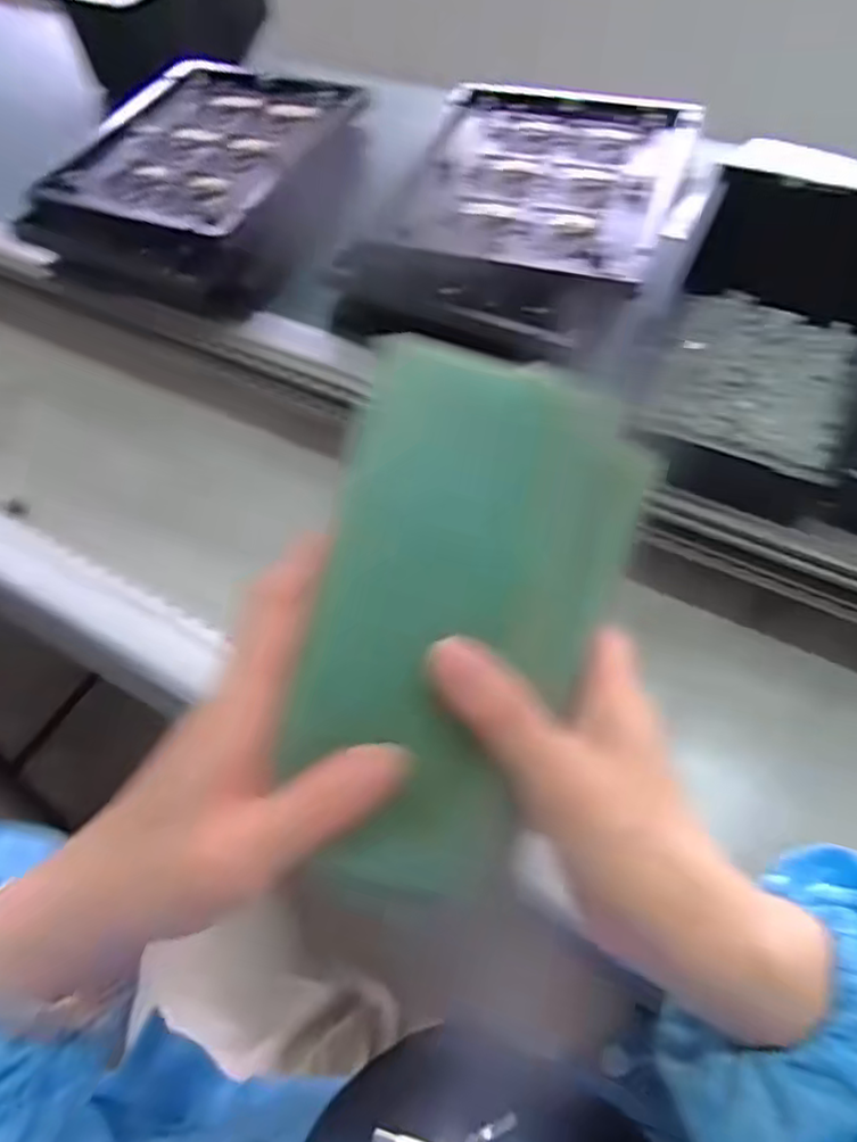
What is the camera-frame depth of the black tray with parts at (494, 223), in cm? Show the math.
Opposite edges: (334, 332), (703, 109)
True size across the line of sight ≈ 38.0 cm
Size in the image = √((703 - 334)² + (332 - 109)²) = 431 px
Focal length ≈ 730 px
Depth = focal length × true size / size in the image = 730 × 38.0 / 431 = 64.4 cm
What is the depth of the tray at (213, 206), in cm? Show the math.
Opposite edges: (29, 191), (349, 188)
True size across the line of sight ≈ 32.2 cm
Size in the image = √((349 - 29)² + (191 - 188)²) = 320 px
Depth = focal length × true size / size in the image = 730 × 32.2 / 320 = 73.5 cm
